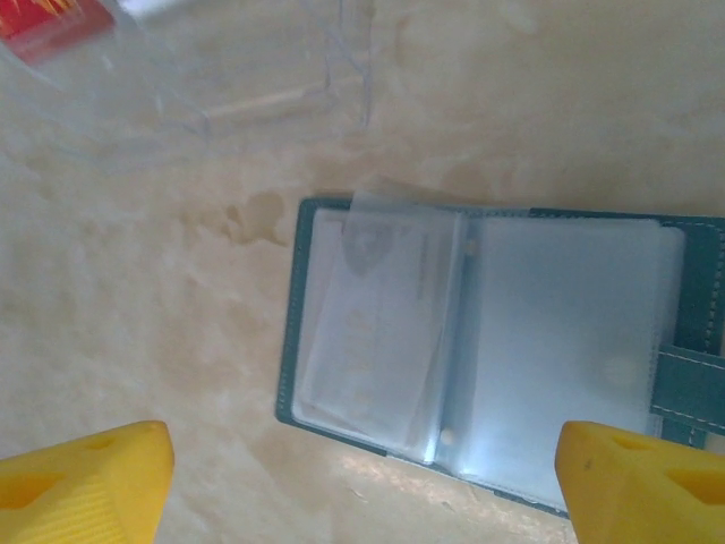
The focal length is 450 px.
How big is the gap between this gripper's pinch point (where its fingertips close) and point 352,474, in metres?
0.114

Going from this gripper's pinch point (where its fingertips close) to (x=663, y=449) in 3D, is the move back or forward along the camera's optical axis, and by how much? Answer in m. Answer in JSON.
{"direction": "back", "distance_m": 0.018}

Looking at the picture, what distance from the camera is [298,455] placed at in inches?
8.22

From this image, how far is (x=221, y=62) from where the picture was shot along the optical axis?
9.33 inches

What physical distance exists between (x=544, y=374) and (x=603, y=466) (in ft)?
0.229

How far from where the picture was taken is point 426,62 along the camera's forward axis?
0.183 m

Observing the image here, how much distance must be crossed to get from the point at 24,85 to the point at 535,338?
409 millimetres

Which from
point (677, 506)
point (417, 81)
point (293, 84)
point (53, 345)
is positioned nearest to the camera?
point (677, 506)

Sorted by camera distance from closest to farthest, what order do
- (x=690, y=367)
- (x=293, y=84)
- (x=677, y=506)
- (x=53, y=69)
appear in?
(x=677, y=506) < (x=690, y=367) < (x=293, y=84) < (x=53, y=69)

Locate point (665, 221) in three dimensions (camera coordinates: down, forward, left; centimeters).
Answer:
(-1.7, 13.6, -9.3)

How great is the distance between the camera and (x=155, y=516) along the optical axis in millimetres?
88

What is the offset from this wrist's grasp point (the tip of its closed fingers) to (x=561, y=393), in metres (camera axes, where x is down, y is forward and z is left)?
(0.002, 0.049, -0.063)

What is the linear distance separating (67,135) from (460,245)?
0.978 ft

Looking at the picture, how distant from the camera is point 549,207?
15.7 cm

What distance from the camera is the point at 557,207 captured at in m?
0.157

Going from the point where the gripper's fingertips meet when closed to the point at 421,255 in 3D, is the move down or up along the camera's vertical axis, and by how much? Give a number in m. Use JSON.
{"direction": "up", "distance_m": 0.043}

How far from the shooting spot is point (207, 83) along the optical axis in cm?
24.2

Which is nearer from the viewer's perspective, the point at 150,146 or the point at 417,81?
the point at 417,81

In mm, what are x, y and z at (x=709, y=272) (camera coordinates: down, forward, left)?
(-1, 129, -102)

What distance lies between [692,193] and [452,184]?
0.079 meters

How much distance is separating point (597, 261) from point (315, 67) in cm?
15.1

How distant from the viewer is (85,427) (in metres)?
0.292

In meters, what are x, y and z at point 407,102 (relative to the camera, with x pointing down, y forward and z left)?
(-0.073, 0.186, -0.019)

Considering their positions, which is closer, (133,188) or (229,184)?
(229,184)

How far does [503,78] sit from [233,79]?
0.141m

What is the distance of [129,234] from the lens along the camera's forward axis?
0.274 metres

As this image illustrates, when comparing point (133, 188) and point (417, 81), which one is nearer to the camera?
point (417, 81)
